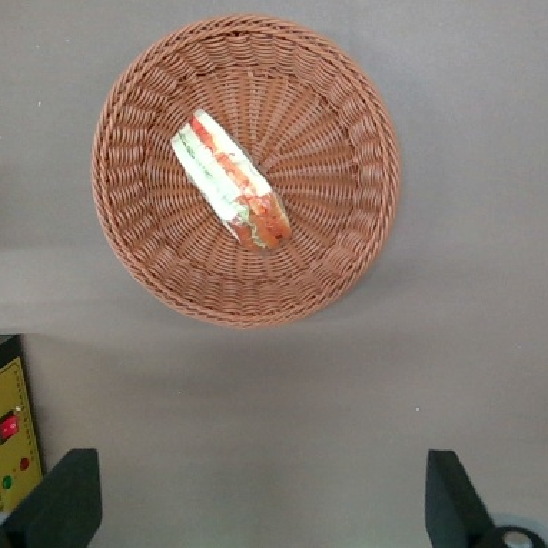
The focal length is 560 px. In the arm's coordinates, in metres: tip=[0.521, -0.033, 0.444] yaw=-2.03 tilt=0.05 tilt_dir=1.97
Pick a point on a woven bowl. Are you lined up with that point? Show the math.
Woven bowl: at (319, 236)
Where the gripper would land: (307, 248)
Offset right in the picture ≈ 0.013 m
Offset up in the picture ≈ 0.012 m
Picture right, in the arm's axes = (cos(yaw), sin(yaw)) = (cos(-2.03), sin(-2.03)) = (-0.443, -0.896)
Picture up, in the arm's axes = (-sin(yaw), cos(yaw)) = (0.896, -0.443)
Move = offset right × picture right + offset up × picture up = 0.013 × (-0.443, -0.896) + 0.012 × (0.896, -0.443) = (0.005, -0.017) m
Target = tip + move = (0.521, -0.033) + (0.005, -0.017) = (0.526, -0.050) m
Length of the move = √(0.005² + (-0.017)²) = 0.018 m
Lined up (within 0.02 m)? 0.018 < 0.02, so yes
